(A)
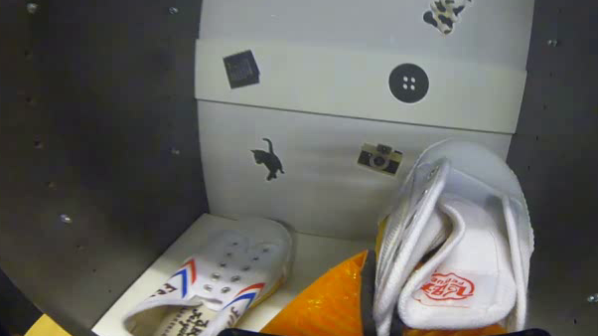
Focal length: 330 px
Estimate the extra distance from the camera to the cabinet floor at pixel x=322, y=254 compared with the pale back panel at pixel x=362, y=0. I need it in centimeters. 8 cm
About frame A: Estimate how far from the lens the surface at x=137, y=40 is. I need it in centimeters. 23 cm
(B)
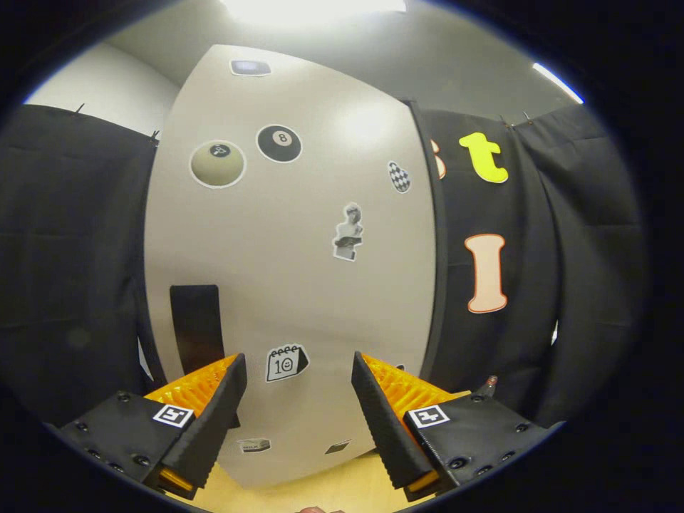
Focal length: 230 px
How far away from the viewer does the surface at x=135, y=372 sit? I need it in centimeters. 56 cm
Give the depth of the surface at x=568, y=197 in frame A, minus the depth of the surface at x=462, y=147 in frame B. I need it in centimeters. -58 cm
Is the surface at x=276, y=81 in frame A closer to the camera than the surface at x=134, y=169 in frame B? Yes
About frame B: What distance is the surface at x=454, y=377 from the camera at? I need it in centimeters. 71 cm
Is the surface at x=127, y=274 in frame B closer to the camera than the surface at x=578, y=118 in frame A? No
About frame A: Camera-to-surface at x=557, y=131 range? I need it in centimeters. 18 cm
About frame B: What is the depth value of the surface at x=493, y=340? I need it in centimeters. 69 cm
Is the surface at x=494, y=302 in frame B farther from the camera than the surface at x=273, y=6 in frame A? Yes
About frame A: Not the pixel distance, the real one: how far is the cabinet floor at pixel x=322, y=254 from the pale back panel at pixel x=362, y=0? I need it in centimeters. 30 cm
